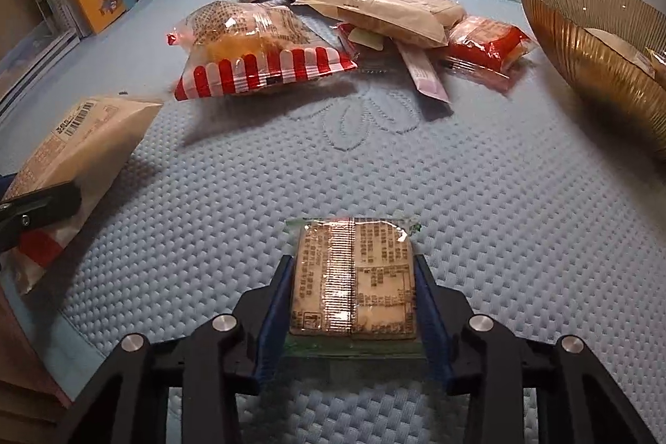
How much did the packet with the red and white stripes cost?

I can't tell that from the photo.

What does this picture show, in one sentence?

It shows my gripper around a small square wrapped package on a blue textured cloth, with other packets and a gold-coloured bowl nearby.

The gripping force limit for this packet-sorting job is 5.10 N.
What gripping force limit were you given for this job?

5.10 N

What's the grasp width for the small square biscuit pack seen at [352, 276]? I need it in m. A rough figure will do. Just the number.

0.04

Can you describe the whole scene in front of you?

My two dark gripper fingers are on either side of a small square package with a clear wrapper, above a light blue textured cloth. Several other packets lie towards the back, including one with red and white stripes, and a gold-coloured bowl stands at the right. Another dark gripper is at the left edge, by a tan packet with a barcode.

